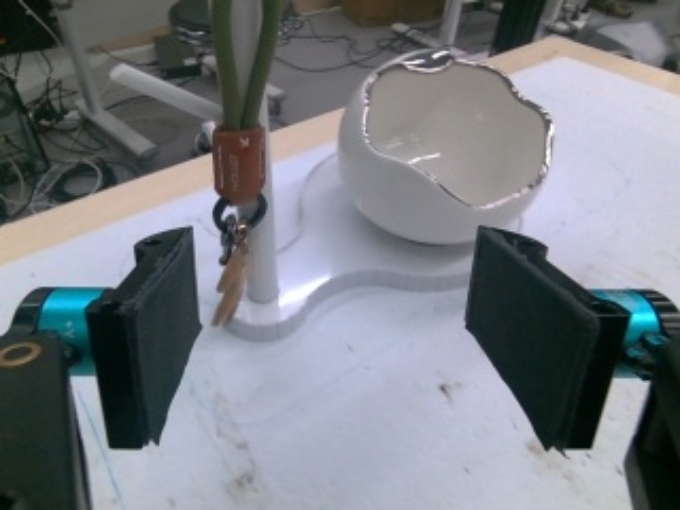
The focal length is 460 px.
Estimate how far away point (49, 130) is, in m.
1.684
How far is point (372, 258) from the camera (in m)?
0.312
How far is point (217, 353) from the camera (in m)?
0.274
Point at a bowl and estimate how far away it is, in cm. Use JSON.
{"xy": [445, 141], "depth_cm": 34.8}
